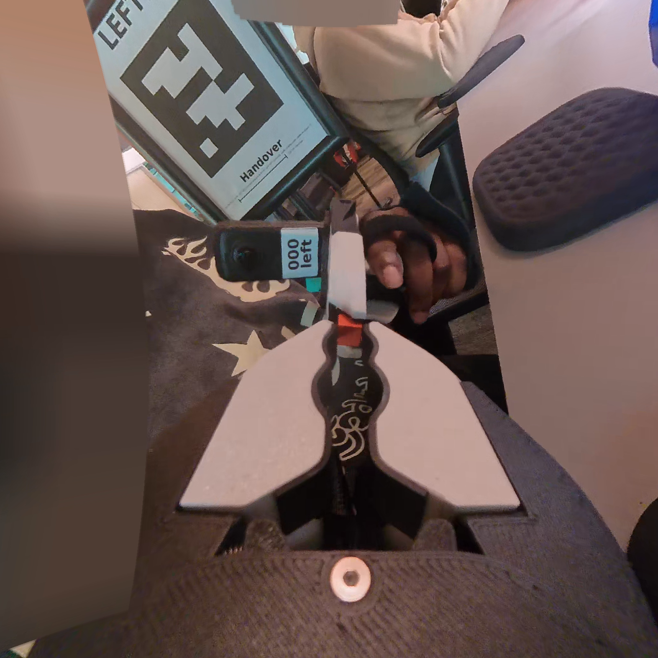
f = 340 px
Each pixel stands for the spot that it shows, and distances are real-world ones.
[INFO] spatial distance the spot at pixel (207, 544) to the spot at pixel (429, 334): 12.0 inches
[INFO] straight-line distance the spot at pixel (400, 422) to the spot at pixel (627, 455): 4.1 inches
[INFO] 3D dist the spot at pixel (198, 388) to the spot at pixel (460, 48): 34.8 inches
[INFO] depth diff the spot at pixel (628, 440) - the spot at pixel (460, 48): -23.9 inches
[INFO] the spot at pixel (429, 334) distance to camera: 13.1 inches
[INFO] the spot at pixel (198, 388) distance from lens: 8.9 inches
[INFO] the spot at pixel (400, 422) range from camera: 3.1 inches
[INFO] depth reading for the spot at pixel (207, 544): 2.2 inches
